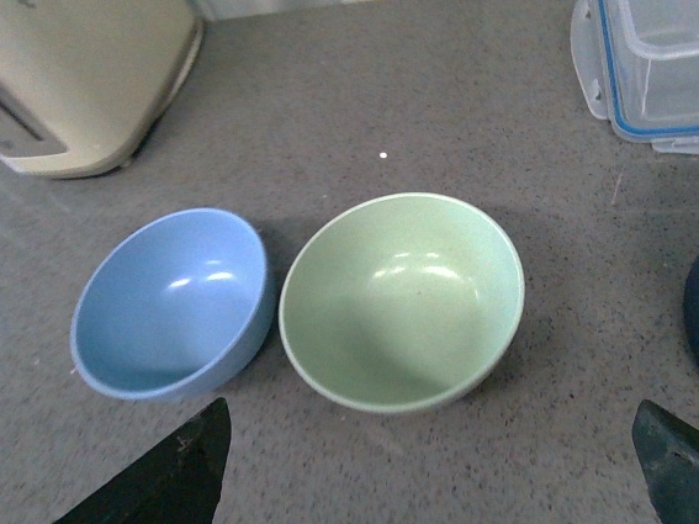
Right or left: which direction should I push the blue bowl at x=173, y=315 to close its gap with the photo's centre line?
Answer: right
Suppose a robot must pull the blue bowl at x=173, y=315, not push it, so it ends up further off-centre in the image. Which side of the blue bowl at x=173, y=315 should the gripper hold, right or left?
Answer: left
